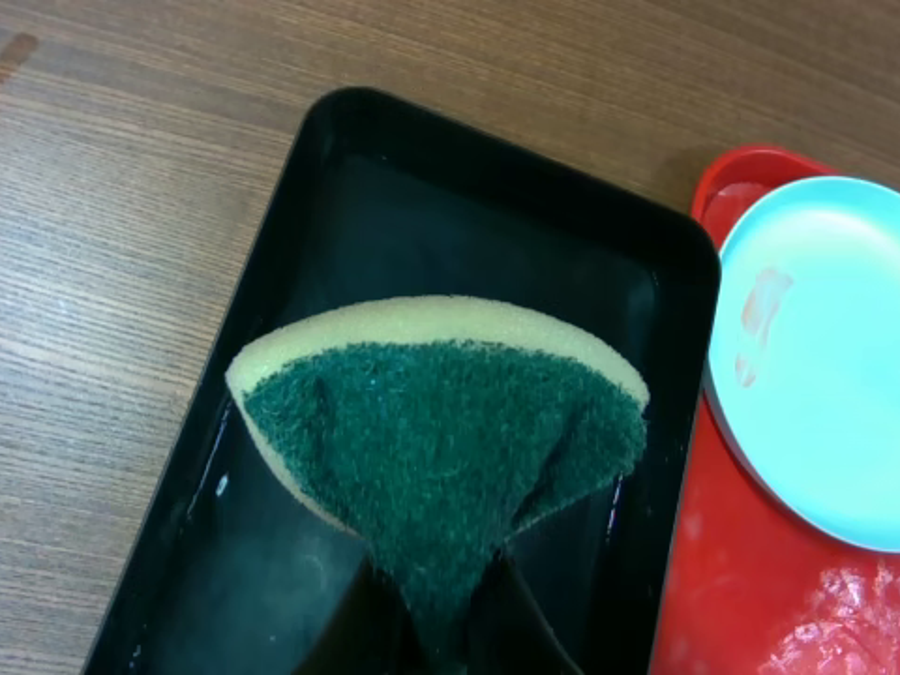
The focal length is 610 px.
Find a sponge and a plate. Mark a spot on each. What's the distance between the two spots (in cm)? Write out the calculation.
Sponge: at (443, 411), depth ~ 7.4 cm
Plate: at (867, 362), depth ~ 31.7 cm
Difference in the image plane ~ 22.4 cm
Depth difference = 31.7 - 7.4 = 24.3 cm
Distance = sqrt(difference in the image plane**2 + depth difference**2) = sqrt(22.4**2 + 24.3**2) = 33.0 cm
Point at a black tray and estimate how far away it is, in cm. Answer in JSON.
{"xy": [422, 209], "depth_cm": 27.9}
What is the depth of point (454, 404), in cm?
7.4
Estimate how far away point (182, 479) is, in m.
0.216
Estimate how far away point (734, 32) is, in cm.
34.8
